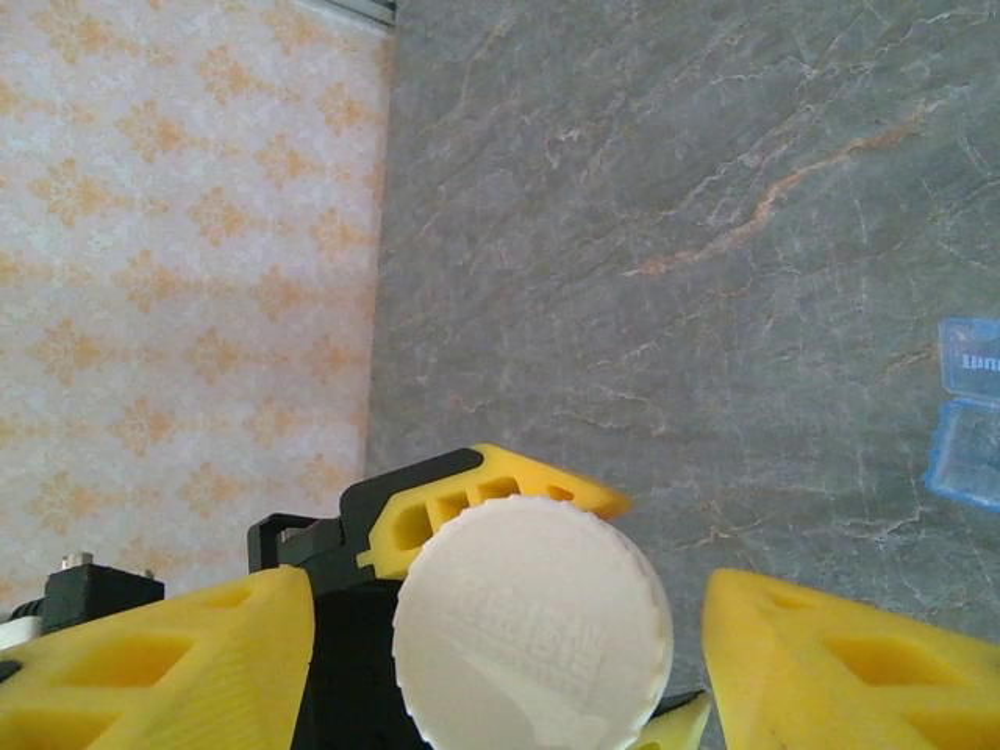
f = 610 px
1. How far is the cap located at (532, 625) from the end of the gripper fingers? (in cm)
0.6
